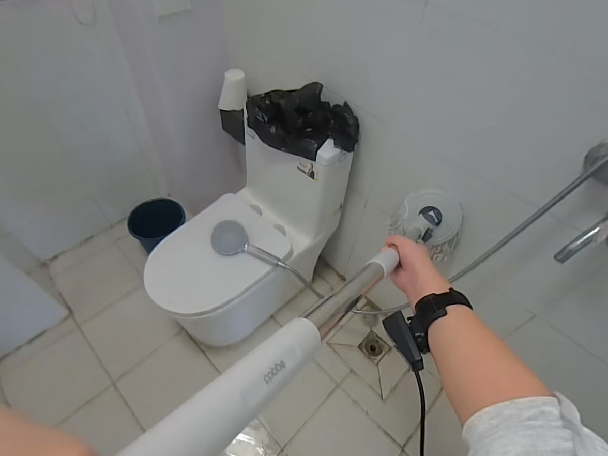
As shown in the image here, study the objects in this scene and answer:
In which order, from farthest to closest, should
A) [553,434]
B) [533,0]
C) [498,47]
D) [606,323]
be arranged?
[606,323]
[498,47]
[533,0]
[553,434]

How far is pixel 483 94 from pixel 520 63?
87mm

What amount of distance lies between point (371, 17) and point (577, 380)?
1.095 m

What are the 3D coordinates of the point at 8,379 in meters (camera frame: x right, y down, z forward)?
(-1.087, 0.558, 1.227)

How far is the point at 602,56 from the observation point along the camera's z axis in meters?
0.585

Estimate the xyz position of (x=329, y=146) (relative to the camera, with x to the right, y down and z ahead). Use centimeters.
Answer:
(7.3, -23.8, 97.0)

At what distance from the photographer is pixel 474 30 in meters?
0.706

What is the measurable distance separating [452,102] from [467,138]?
0.093m

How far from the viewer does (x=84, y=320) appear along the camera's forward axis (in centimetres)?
137.4

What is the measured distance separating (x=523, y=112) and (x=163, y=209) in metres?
1.281

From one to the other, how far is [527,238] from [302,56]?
0.847m

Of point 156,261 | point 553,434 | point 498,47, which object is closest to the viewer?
point 553,434

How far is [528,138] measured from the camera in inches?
28.53

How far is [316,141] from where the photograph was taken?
950 mm

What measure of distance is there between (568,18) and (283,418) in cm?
135.5

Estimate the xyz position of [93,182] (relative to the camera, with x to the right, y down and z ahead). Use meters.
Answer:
(-0.949, -0.206, 1.503)

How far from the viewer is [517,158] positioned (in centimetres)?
75.3

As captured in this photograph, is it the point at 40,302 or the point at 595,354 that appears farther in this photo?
the point at 40,302

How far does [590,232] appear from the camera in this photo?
63.4 centimetres

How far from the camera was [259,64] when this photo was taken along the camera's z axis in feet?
3.805

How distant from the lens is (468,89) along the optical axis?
2.513 feet

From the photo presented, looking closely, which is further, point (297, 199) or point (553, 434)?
point (297, 199)

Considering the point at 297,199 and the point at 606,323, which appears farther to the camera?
the point at 297,199
